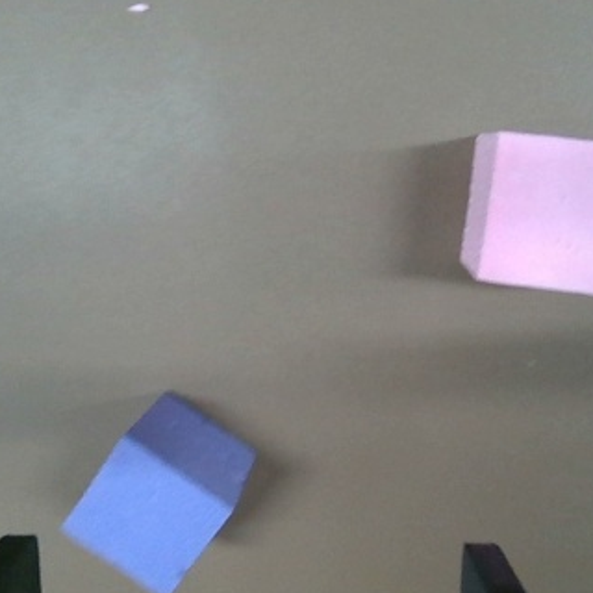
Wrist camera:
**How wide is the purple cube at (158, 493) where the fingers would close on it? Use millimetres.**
59

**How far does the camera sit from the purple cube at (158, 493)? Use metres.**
0.32

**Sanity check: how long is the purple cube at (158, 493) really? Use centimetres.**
8

